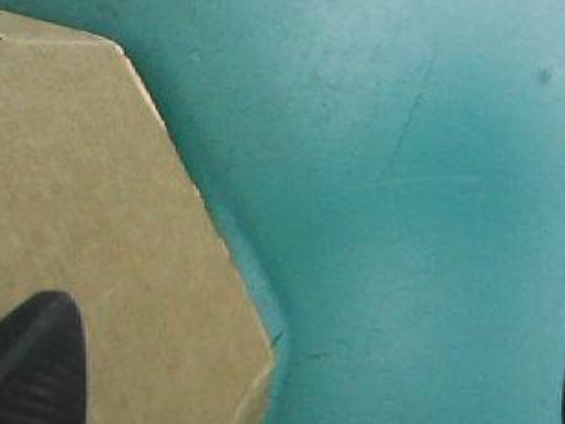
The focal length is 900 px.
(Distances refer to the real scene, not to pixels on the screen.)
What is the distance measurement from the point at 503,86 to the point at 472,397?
0.091m

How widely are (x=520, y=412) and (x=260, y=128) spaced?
112mm

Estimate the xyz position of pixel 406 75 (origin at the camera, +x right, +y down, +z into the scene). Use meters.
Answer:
(0.036, -0.039, 0.258)

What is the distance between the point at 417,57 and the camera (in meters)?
0.257

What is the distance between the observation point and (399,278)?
268mm

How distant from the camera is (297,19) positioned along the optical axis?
0.859 ft

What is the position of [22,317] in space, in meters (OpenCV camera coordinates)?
(-0.031, 0.012, 0.112)

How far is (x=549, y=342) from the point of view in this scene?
0.263 metres

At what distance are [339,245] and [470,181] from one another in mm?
43

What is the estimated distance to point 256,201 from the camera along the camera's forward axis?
0.273 meters

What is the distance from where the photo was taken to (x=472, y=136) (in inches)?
10.14

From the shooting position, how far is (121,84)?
260 mm

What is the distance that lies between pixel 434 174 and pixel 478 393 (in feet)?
0.215

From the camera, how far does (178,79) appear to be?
272mm

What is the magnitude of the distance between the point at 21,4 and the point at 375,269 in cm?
13.6

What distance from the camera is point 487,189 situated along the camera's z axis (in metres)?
0.259

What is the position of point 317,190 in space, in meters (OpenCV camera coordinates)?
(0.010, -0.006, 0.269)

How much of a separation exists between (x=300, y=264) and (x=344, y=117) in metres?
0.046
